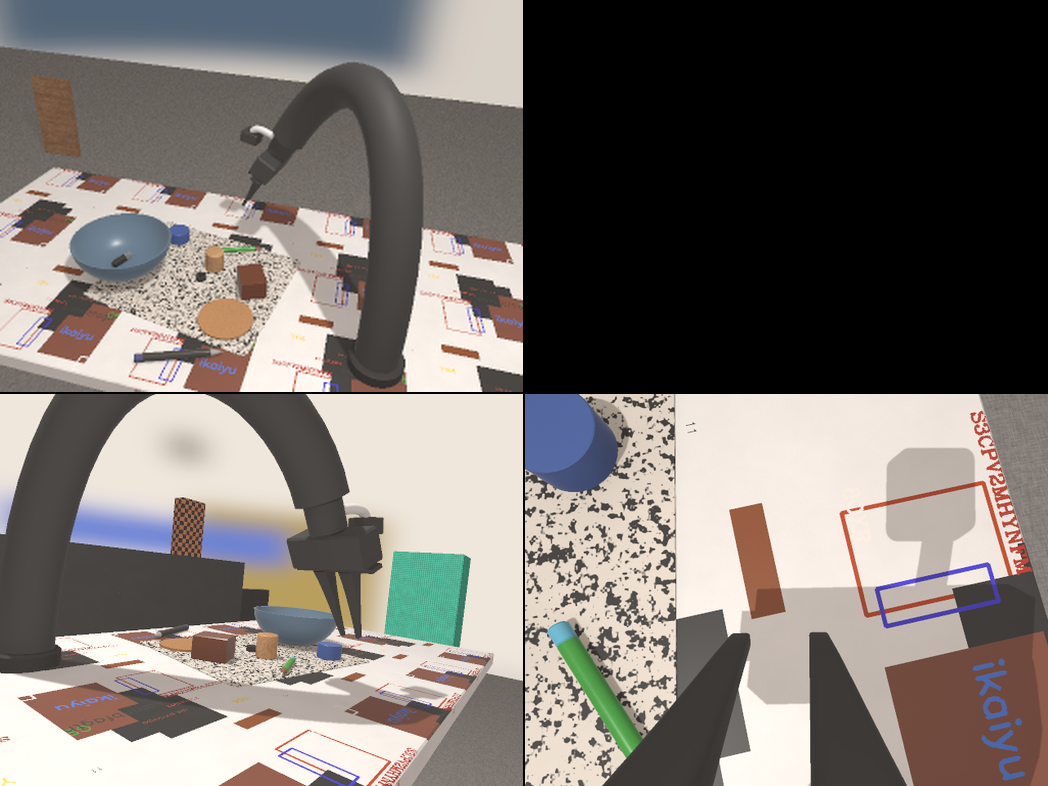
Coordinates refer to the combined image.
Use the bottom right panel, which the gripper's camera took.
| camera-to-cylinder at [560, 440] distance (centimetres) | 20.3 |
| camera-to-pen at [595, 686] distance (centimetres) | 20.3 |
| measured depth of pixel [751, 452] (centimetres) | 22.8 |
| estimated depth of pixel [996, 658] (centimetres) | 20.8 |
| 3D distance between the pen at [595, 686] and the cylinder at [560, 440] (centimetres) | 12.1 |
| pixel [715, 550] depth (from camera) (centimetres) | 22.1 |
| pixel [832, 512] range from camera (centimetres) | 22.1 |
